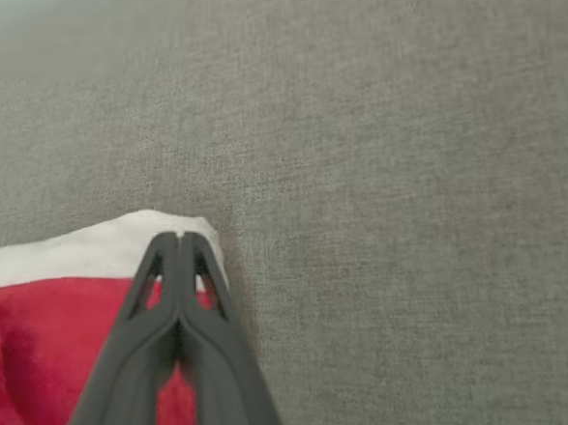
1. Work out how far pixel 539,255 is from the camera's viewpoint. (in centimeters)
14.6
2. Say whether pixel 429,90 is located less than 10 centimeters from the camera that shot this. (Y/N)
N
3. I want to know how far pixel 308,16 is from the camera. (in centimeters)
19.6
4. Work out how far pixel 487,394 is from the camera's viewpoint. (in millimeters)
142
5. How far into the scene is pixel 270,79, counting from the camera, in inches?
7.6
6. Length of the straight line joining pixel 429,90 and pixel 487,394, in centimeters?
9.3
